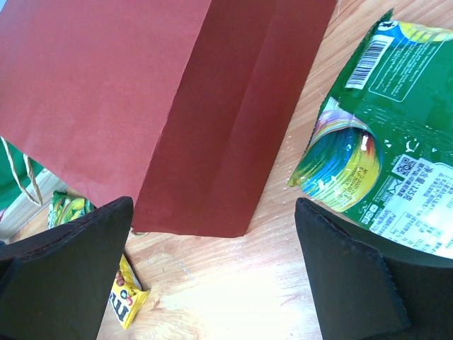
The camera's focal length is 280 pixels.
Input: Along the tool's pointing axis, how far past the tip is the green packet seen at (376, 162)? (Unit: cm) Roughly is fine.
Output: 3 cm.
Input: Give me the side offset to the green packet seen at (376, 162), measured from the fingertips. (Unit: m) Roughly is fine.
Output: Right: 0.10 m.
